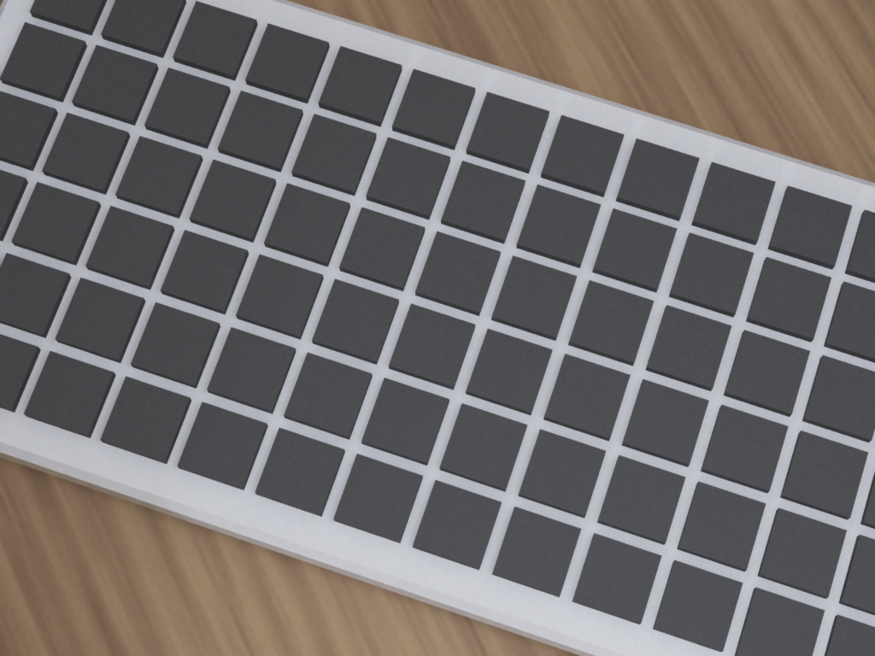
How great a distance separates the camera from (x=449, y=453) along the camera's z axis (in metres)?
0.390

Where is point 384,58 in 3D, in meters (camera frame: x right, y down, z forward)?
(-0.013, -0.067, 0.421)

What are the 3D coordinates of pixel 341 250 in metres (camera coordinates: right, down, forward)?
(-0.023, -0.019, 0.407)

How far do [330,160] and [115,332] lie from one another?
6.6 cm

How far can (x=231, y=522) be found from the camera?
0.389m

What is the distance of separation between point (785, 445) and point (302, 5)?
16.1cm

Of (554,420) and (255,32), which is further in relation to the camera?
(255,32)

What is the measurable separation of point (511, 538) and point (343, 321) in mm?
64

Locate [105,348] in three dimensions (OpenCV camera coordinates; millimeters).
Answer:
(-78, 5, 397)

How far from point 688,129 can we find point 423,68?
6.7 cm

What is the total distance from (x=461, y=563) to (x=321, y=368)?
0.183ft

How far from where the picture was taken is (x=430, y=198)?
1.336ft

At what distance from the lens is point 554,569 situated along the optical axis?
38.3 centimetres

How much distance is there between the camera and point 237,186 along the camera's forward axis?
40.8 centimetres

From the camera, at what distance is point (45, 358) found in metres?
0.400

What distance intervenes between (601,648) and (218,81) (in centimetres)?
16.5

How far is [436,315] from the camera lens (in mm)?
399

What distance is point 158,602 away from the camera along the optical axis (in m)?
0.398

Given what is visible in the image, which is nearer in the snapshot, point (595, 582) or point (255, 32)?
point (595, 582)

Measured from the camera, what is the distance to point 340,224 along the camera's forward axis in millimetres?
406

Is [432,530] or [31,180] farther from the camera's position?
[31,180]
